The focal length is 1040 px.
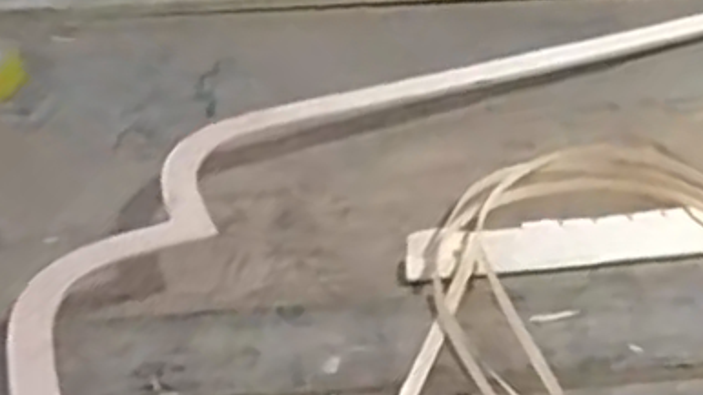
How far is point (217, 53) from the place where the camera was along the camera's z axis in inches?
55.99

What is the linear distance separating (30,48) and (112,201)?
0.49 meters

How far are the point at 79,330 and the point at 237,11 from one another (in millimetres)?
608

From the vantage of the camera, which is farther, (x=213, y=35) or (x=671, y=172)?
(x=213, y=35)

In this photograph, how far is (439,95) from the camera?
47.83 inches

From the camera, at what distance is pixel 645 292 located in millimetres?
914

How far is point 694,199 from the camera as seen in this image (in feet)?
3.40

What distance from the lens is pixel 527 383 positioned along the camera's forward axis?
857 millimetres

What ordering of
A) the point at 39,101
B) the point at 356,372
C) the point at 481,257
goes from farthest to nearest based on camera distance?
the point at 39,101
the point at 481,257
the point at 356,372

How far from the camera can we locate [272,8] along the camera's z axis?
1477 mm

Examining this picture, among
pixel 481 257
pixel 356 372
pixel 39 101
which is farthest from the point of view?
pixel 39 101

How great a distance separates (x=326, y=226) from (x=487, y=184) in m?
0.17

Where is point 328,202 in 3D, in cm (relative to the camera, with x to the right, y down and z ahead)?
(-2.4, 0.6, 111.9)

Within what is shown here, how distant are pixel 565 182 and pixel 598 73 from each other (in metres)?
0.22

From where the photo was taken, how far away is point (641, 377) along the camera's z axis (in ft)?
2.78

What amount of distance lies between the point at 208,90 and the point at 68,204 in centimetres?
22.3

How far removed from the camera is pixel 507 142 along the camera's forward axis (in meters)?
1.13

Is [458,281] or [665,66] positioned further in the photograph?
[665,66]

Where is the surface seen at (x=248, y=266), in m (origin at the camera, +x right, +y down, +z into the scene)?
(-0.101, 0.069, 1.056)

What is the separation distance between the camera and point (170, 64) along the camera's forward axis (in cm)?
137.5

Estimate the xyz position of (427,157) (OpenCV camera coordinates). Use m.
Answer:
(0.082, -0.044, 1.128)

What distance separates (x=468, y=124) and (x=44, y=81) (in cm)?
60.7

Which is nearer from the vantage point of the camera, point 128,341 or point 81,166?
point 128,341
